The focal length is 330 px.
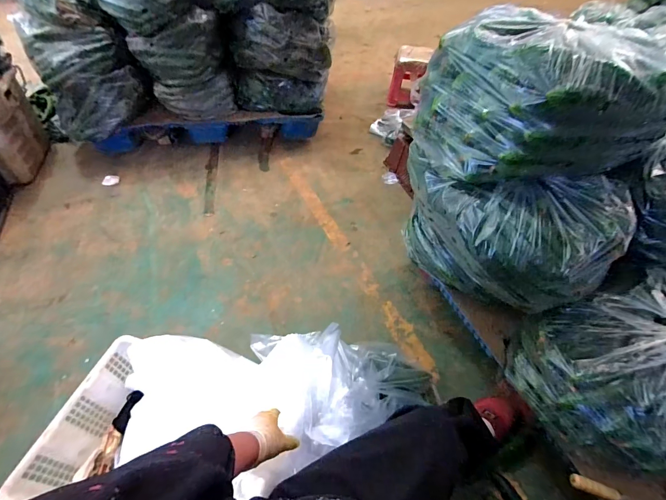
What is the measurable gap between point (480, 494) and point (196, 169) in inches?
64.02

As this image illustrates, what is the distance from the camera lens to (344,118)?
2078 mm

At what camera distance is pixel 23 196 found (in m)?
1.42

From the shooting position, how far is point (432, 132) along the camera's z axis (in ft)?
2.37

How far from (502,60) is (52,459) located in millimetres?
1158

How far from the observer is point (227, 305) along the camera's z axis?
1.09m

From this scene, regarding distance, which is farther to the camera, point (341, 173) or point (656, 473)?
point (341, 173)

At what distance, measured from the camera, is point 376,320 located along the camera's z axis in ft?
3.52

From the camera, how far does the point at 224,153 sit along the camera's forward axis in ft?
5.62

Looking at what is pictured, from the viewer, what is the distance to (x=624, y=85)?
0.53 m

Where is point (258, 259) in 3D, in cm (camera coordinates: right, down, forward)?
(-28.2, 3.5, 125.7)

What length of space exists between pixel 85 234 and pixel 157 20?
884mm

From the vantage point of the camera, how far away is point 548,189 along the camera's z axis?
0.67 m

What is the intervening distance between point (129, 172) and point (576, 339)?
5.977ft

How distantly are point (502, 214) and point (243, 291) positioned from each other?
32.63 inches

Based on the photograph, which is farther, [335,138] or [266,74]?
[335,138]

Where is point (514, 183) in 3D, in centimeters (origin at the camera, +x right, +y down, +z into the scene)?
(35.6, -13.1, 66.3)

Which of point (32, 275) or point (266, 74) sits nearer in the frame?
point (32, 275)

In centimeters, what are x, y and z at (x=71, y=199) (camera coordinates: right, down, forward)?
(-113.2, -21.6, 143.8)

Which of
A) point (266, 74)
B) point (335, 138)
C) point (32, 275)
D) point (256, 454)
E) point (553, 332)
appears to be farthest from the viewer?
point (335, 138)

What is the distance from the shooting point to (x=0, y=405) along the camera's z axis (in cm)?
84.2

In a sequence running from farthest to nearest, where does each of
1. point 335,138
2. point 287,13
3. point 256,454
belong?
point 335,138 > point 287,13 > point 256,454

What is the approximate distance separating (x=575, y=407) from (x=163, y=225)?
4.586ft
